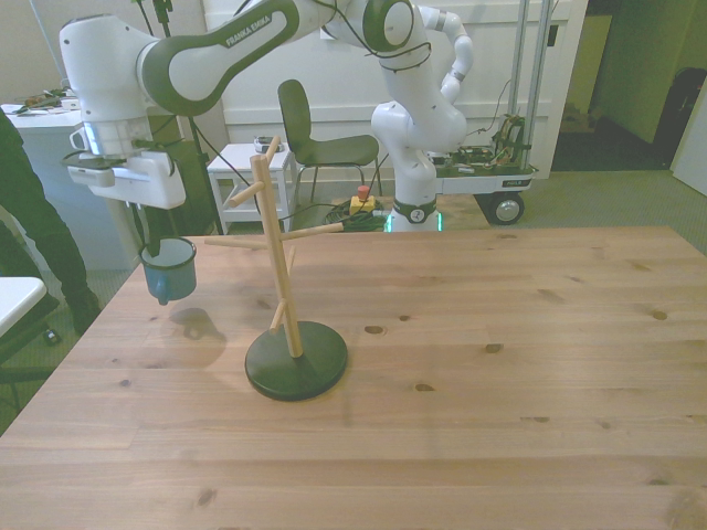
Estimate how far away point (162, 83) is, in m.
0.546
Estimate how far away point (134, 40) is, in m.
0.597
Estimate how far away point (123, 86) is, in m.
0.590
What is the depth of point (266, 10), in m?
0.606
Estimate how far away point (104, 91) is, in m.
0.578
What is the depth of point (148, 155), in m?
0.606
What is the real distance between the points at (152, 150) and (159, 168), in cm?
3.1
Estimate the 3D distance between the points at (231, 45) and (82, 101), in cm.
21.9
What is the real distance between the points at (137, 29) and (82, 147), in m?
0.192
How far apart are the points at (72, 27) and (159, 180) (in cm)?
21.1
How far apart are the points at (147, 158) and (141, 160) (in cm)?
1.3
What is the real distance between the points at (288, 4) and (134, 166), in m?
0.327
